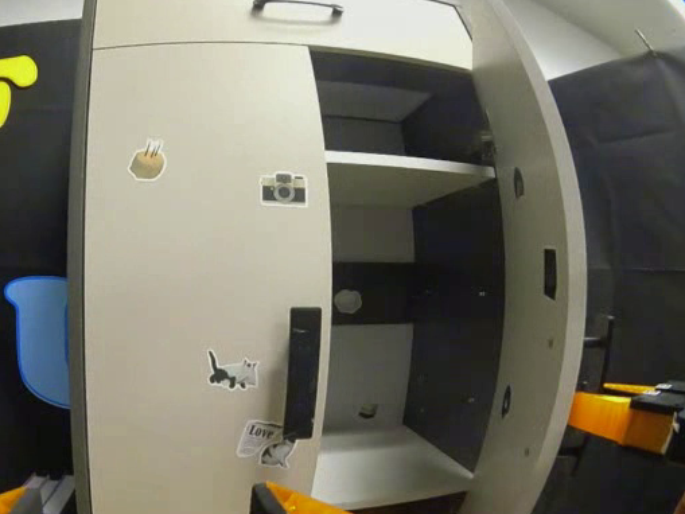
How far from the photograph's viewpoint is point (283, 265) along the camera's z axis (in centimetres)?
43.5

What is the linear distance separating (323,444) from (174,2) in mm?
777

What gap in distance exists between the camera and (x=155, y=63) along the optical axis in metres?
0.412

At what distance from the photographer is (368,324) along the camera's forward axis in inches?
30.97

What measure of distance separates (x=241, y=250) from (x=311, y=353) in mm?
132

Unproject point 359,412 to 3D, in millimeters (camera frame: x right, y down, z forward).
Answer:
(51, 321, 780)

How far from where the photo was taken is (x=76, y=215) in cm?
37.1

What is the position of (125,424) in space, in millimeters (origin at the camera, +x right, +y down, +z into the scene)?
(-210, 198, 375)

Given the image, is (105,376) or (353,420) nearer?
(105,376)

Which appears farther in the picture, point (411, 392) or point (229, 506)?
point (411, 392)

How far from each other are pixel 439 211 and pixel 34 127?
80.1cm

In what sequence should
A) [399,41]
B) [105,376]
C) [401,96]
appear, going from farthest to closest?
[401,96] → [399,41] → [105,376]

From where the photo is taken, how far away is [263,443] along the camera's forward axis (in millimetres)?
420

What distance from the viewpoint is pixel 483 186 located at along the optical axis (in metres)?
0.584

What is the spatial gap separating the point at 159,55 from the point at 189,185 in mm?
183

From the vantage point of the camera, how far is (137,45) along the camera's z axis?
1.341ft

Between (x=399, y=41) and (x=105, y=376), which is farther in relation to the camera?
(x=399, y=41)

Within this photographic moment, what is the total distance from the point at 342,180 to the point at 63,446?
2.629 feet

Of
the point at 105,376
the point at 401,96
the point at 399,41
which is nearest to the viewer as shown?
the point at 105,376

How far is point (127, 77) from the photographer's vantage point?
1.313 feet

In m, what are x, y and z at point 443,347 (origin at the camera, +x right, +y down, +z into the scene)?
(0.177, 0.159, 0.699)

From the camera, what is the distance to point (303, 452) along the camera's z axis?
433mm

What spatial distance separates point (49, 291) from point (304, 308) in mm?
586
